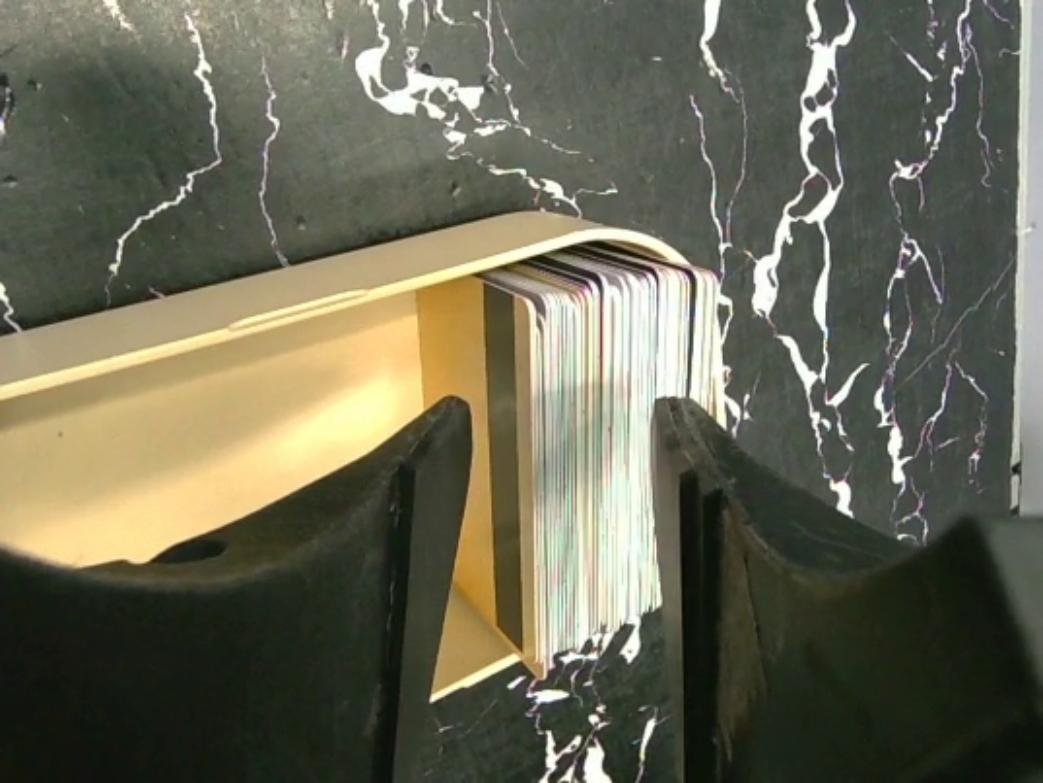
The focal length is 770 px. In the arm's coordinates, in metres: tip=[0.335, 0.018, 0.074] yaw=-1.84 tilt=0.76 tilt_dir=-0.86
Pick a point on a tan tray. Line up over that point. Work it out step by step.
Tan tray: pixel (140, 424)
Going straight down, the gripper lands at: (550, 403)
Offset right in the picture ~ -0.074 m
Offset up in the picture ~ -0.011 m
Picture right, in the arm's axes = (cos(yaw), sin(yaw)) = (cos(-1.84), sin(-1.84)) = (-0.266, -0.964)
Picture up, in the arm's axes = (-sin(yaw), cos(yaw)) = (0.964, -0.266)
Move = offset right * picture right + offset up * picture up = -0.074 * (-0.266, -0.964) + (-0.011) * (0.964, -0.266) = (0.009, 0.074) m
Goal = tip + move = (0.335, 0.018) + (0.009, 0.074) = (0.344, 0.092) m
Length of the move = sqrt(0.009**2 + 0.074**2) = 0.075 m
Already lined up (within 0.02 m)? 0.075 >= 0.02, so no
